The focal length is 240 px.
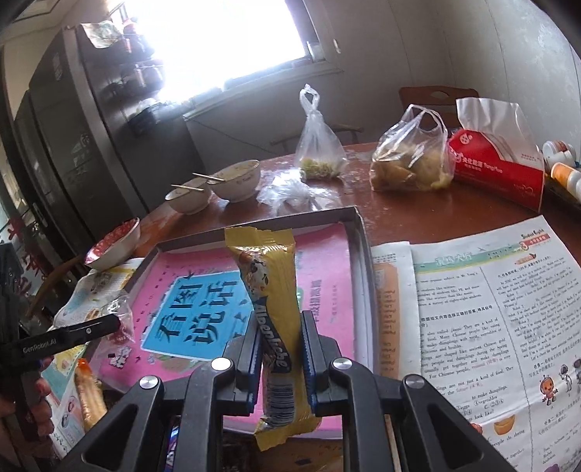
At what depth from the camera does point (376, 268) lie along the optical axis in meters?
0.227

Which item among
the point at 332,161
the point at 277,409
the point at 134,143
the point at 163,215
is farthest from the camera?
the point at 134,143

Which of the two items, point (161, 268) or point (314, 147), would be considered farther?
point (314, 147)

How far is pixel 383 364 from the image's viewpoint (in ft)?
0.482

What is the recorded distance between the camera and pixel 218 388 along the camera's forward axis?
2.47 inches

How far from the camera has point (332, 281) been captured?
0.214 m

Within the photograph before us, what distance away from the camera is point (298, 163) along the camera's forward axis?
47.3cm

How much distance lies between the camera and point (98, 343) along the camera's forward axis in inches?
7.79

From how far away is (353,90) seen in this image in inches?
40.32

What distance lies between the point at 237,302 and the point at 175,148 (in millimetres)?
1167

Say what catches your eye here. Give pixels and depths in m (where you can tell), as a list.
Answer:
- long yellow snack pack (269, 279): 0.091 m
- red tissue pack (499, 166)

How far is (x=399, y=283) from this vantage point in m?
0.201

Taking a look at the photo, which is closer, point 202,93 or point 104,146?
point 104,146

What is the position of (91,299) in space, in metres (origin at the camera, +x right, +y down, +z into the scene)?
(-0.394, 0.115, 0.338)

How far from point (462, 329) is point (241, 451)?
0.186m

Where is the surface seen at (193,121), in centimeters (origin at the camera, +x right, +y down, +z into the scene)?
(-56.1, -68.6, 120.8)

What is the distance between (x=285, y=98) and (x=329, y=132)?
880mm

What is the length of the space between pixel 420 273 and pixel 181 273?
29.3cm
